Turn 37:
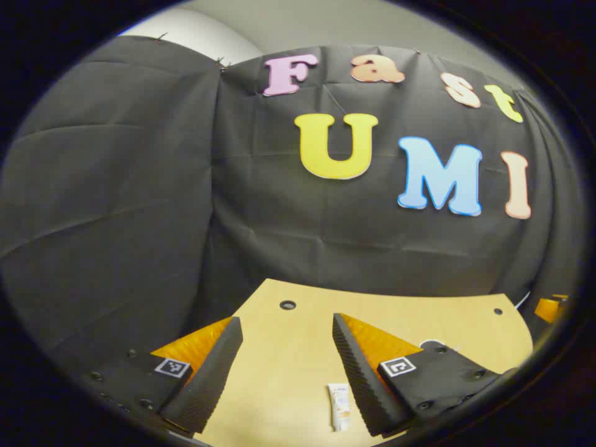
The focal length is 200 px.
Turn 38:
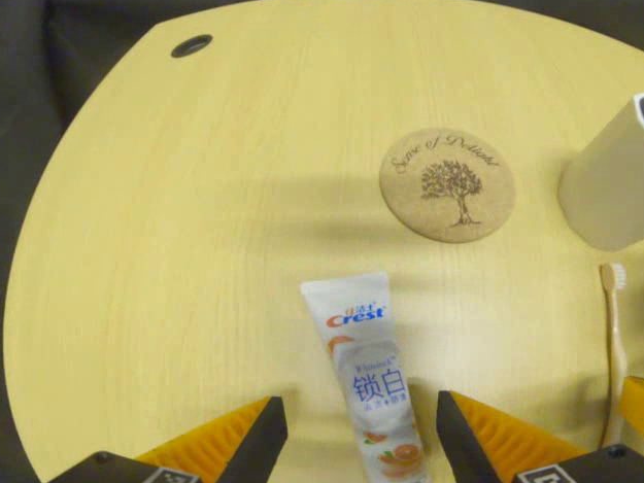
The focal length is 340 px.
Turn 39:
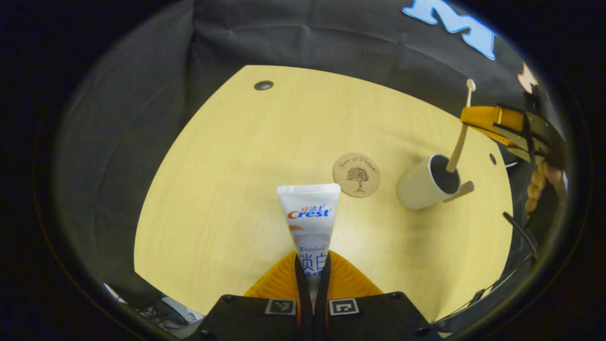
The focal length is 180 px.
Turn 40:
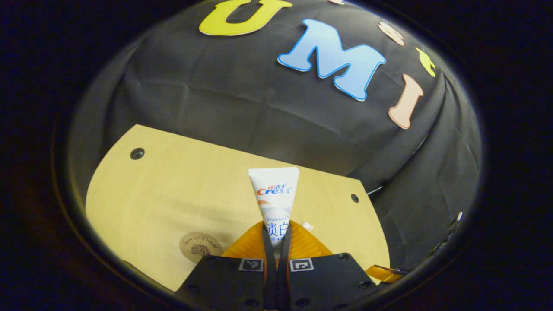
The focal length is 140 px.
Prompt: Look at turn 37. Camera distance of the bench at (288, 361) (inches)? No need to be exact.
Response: I'd estimate 16in.

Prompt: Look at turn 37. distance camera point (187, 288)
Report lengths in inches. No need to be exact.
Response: That's 39in.

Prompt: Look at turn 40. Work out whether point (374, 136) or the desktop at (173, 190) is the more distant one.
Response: Point (374, 136) sits farther back.

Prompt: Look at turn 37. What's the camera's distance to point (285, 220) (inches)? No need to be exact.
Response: The depth is 40in.

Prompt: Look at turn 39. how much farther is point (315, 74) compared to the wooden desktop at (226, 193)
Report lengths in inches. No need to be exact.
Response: Point (315, 74) is 8in farther back.

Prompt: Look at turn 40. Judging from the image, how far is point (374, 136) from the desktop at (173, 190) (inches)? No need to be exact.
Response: Best guess: 32in.

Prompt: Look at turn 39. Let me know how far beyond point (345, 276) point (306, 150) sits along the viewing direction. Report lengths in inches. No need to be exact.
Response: Around 11in deeper.

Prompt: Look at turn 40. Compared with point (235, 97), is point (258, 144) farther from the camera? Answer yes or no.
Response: yes

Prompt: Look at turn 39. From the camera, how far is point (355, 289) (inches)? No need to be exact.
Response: Close to 3in.

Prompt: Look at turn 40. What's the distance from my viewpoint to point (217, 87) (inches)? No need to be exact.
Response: About 15in from the camera.

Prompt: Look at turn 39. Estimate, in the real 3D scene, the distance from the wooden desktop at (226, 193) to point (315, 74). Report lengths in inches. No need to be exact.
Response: 20in or so.

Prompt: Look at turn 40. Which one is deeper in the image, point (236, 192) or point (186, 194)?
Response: point (236, 192)

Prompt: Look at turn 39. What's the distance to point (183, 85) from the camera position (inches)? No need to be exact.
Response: Estimated at 24in.

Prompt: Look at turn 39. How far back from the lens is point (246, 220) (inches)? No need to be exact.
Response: It's 11in away.

